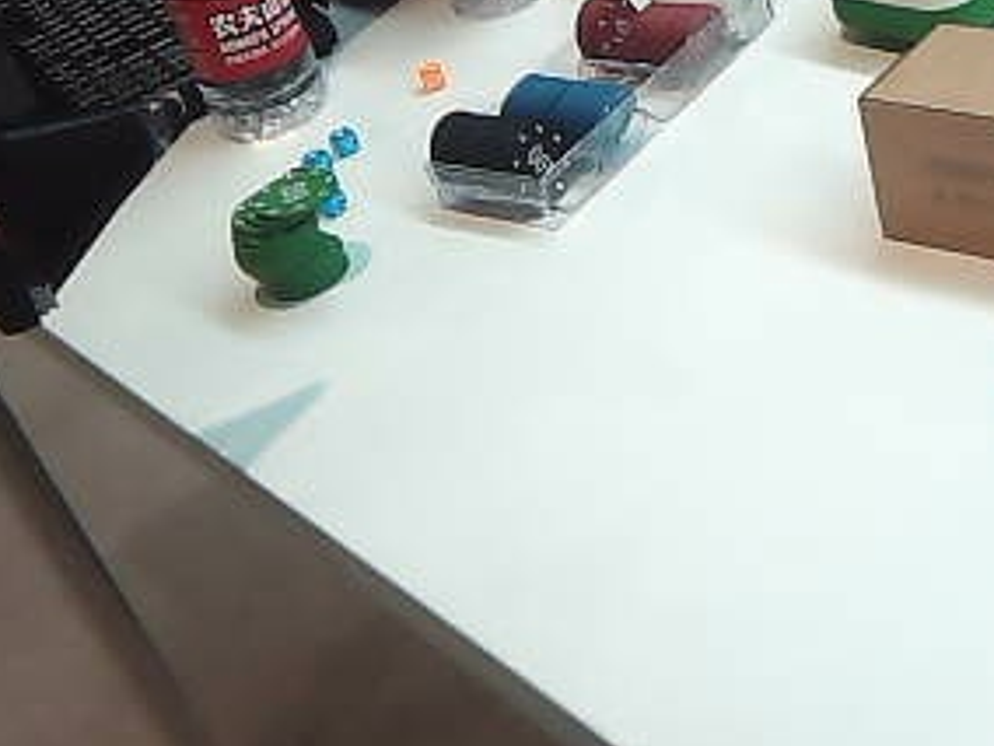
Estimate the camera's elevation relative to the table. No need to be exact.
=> 0.37 meters
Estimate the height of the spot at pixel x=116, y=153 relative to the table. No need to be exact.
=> 0.15 meters
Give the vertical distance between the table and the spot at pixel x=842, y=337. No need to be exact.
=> 0.00 meters
